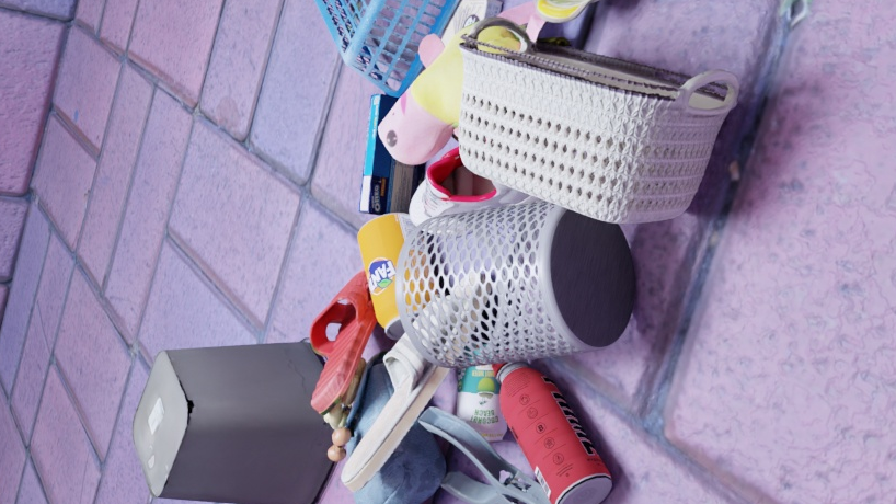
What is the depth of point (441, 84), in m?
1.05
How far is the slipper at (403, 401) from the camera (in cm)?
109.3
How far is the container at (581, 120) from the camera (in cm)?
91.3
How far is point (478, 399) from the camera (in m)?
1.05
